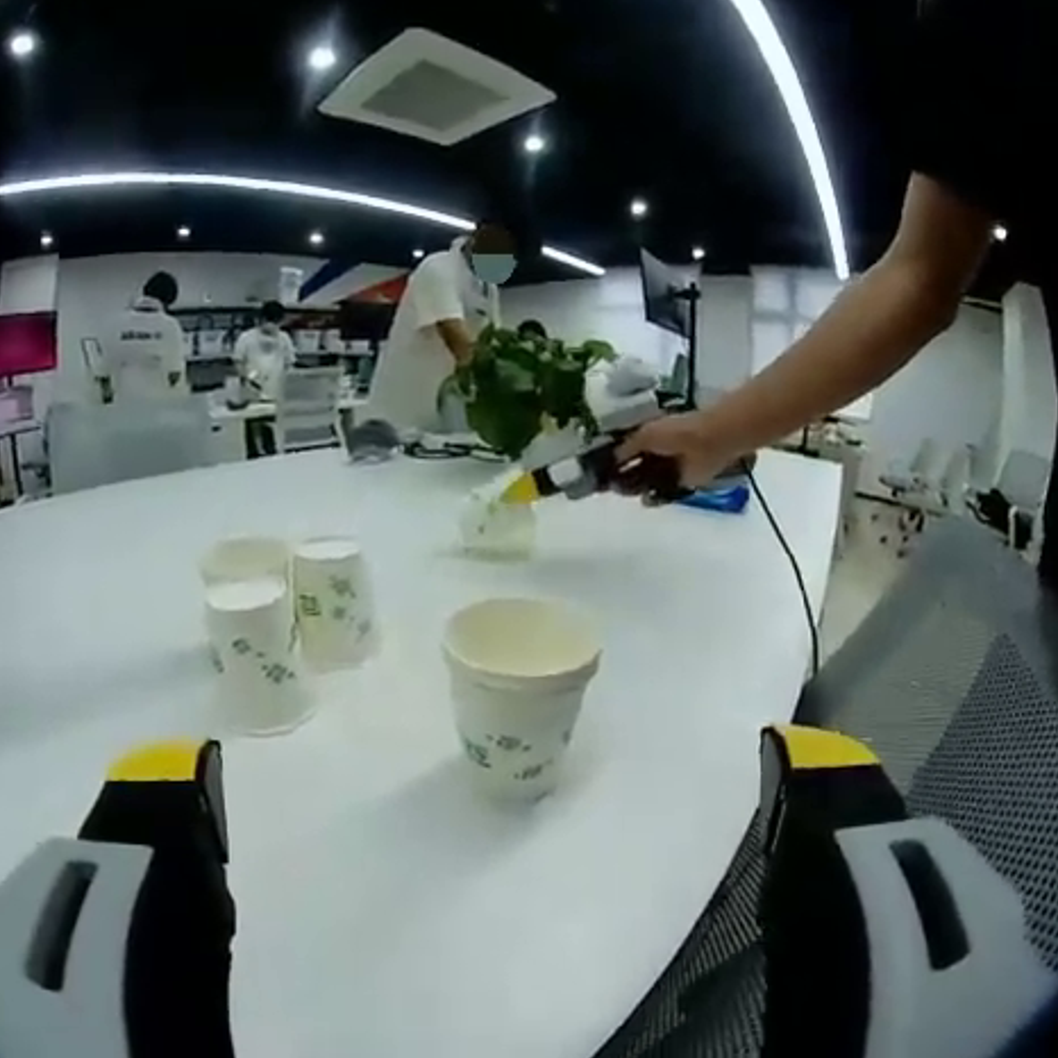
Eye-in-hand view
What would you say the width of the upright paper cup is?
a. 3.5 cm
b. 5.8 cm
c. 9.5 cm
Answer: b
